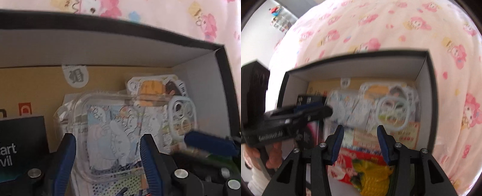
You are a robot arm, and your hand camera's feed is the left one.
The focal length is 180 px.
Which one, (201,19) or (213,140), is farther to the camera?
(201,19)

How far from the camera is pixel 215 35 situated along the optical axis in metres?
0.335

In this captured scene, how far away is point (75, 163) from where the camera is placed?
0.434 ft

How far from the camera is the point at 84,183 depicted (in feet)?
0.436

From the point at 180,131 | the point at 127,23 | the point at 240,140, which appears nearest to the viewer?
the point at 127,23

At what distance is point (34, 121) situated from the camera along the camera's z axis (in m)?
0.115

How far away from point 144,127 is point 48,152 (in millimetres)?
93

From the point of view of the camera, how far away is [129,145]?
0.533 ft

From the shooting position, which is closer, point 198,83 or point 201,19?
point 198,83

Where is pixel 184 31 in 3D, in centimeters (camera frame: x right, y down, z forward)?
(11.3, -11.4, 29.1)

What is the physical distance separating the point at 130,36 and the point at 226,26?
34.8 centimetres

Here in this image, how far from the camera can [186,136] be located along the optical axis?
172 millimetres

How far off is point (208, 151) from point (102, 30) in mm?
145

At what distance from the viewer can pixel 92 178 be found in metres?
0.138

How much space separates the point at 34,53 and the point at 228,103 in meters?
0.203

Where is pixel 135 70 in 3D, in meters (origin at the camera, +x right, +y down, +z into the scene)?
(0.016, -0.031, 0.204)

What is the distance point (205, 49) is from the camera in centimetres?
18.3

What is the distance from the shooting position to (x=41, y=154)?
0.374ft

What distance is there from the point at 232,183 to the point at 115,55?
0.424 feet

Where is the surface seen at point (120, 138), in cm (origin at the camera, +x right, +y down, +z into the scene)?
(0.0, 3.5, 15.8)

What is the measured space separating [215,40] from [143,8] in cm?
19.2

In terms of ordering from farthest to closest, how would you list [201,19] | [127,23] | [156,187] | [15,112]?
[201,19] > [15,112] > [127,23] > [156,187]

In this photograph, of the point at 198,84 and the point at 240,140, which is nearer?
the point at 240,140
